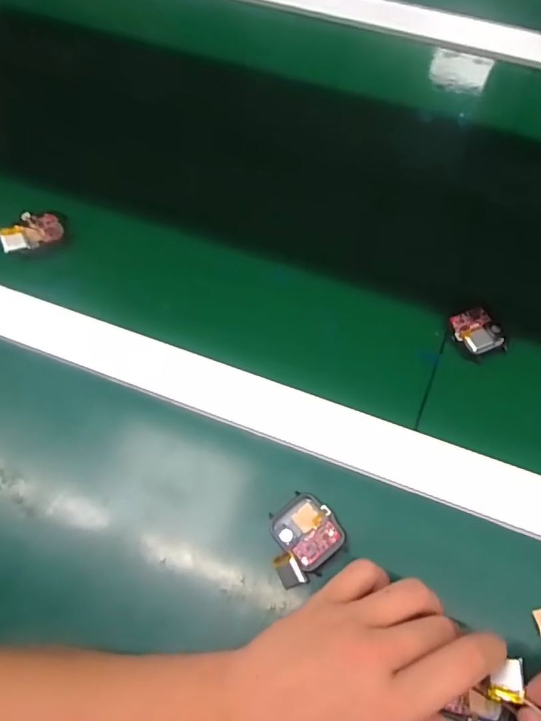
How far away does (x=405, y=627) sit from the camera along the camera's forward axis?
0.242 metres

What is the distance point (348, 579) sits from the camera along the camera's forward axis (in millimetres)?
273

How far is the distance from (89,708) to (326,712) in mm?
122

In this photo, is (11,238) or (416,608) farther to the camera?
(11,238)

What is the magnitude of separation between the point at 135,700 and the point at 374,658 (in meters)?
0.126

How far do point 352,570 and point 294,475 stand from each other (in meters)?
0.534

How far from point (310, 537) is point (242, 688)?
0.097m

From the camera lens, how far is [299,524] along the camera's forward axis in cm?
32.1

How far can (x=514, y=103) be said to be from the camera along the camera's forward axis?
20.79 inches

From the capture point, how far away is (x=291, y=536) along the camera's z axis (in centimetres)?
31.4

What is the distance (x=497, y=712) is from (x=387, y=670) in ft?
0.321

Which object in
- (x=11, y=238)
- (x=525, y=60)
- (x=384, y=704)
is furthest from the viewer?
(x=525, y=60)

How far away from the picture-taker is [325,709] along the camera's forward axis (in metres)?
0.224

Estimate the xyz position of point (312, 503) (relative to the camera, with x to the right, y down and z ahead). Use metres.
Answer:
(0.029, 0.095, 0.324)

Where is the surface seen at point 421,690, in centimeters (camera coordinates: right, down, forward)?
(7.0, 15.3, 21.5)

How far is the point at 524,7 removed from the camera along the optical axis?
0.564 m

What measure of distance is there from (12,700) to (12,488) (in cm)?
14.0

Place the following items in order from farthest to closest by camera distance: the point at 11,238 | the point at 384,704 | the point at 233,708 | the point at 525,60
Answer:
1. the point at 525,60
2. the point at 11,238
3. the point at 233,708
4. the point at 384,704

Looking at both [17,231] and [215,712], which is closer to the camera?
[215,712]

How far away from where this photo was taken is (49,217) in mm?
456

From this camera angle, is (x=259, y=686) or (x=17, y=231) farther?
(x=17, y=231)

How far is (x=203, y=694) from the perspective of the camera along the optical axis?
0.807 ft

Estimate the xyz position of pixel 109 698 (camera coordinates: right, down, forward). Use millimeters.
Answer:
(-83, 175, 253)
